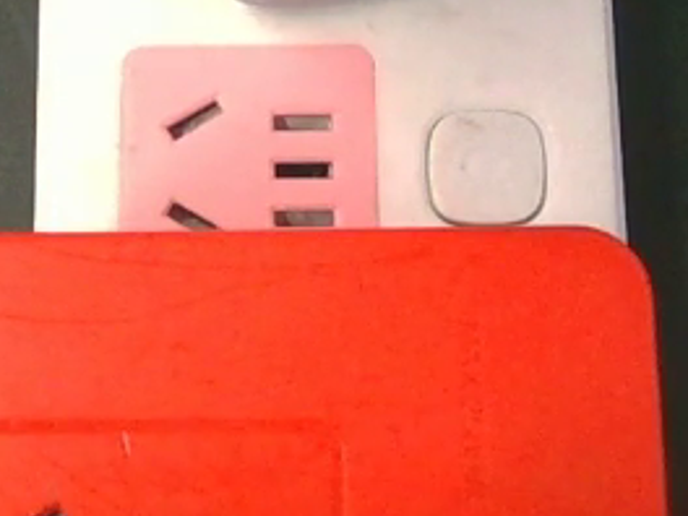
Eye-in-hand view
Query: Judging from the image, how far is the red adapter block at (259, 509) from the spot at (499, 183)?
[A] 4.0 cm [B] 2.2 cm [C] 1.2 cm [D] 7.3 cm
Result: [D]
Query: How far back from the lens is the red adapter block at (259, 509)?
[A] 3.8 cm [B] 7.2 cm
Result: [B]
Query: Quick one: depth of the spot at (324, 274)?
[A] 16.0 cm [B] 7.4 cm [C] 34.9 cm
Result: [B]
